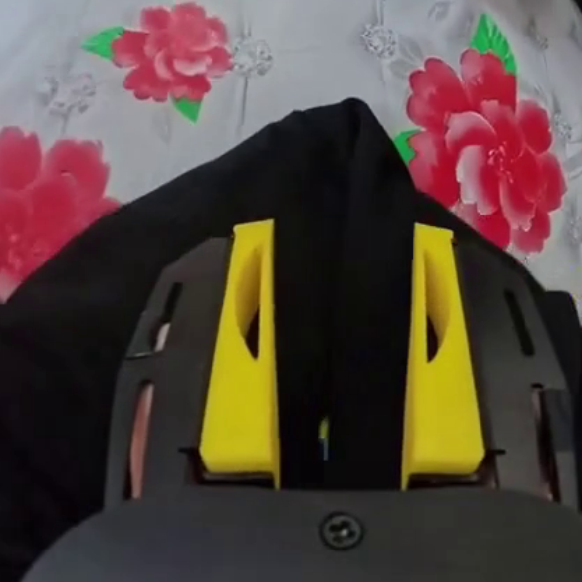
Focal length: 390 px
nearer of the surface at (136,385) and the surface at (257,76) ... surface at (136,385)
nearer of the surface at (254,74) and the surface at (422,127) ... surface at (254,74)
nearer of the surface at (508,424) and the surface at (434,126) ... surface at (508,424)
